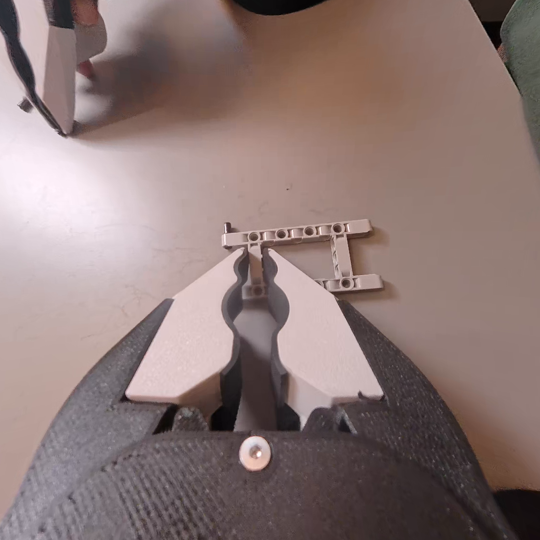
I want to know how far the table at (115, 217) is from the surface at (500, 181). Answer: 24.1 cm
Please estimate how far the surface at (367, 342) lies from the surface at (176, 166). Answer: 16.3 cm
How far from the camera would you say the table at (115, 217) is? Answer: 16.7 cm
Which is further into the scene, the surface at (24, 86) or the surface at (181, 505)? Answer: the surface at (24, 86)
